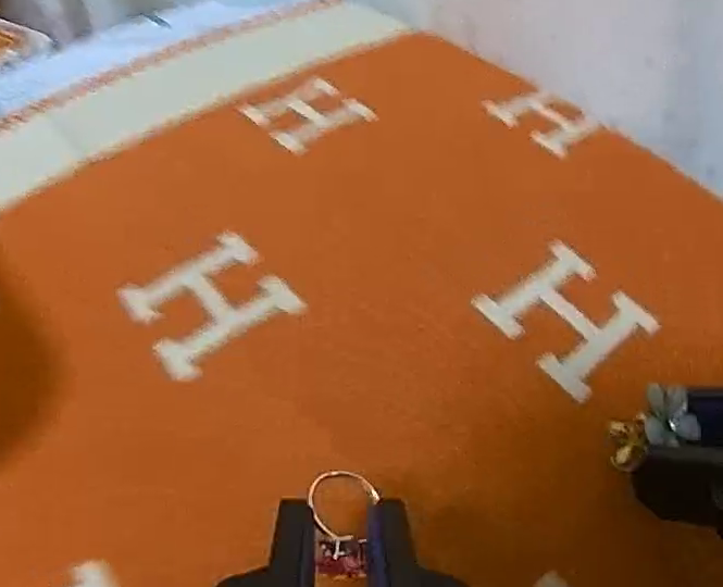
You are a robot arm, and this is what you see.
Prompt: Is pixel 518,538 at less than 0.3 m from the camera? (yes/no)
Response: yes

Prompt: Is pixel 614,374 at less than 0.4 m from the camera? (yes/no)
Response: yes

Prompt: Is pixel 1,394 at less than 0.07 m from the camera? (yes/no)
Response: no

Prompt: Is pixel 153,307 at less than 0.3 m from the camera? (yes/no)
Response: yes

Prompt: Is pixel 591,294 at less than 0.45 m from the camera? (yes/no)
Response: yes

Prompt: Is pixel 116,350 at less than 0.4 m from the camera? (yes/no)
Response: yes

